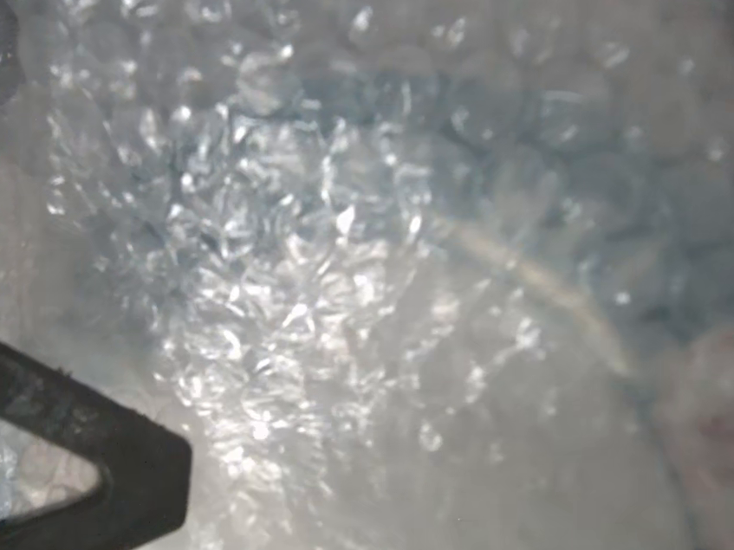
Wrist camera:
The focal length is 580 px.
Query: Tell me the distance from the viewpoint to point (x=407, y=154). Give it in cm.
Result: Its depth is about 10.7 centimetres.
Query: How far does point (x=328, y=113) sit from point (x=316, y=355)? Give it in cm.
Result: Close to 4.2 centimetres.
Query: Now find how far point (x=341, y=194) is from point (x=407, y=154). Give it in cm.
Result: 1.3 centimetres
